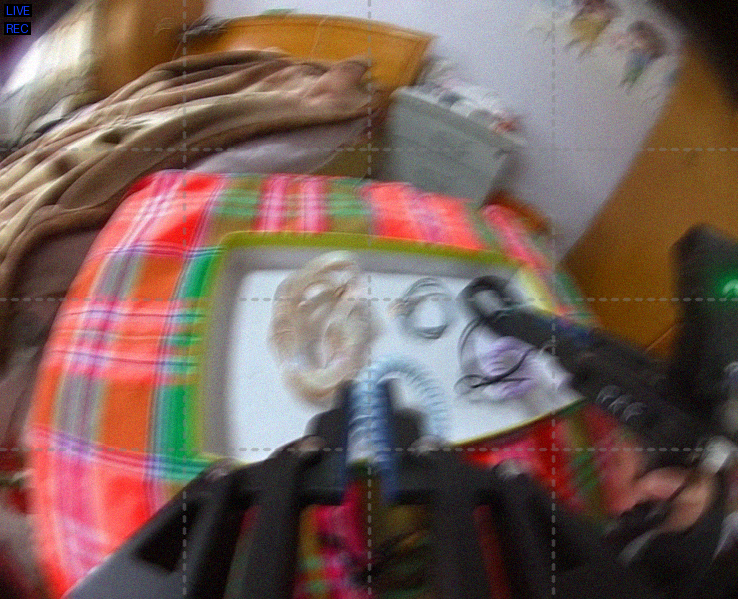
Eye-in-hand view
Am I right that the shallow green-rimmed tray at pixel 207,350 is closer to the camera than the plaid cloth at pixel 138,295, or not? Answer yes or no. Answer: yes
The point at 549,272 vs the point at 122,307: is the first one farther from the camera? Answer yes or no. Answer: yes
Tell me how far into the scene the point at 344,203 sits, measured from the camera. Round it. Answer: 28cm
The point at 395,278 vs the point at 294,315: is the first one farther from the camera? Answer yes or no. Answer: yes
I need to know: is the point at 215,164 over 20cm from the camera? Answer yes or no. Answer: yes
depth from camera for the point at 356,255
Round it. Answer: 22cm
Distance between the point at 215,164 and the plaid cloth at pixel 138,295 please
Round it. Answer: 29cm
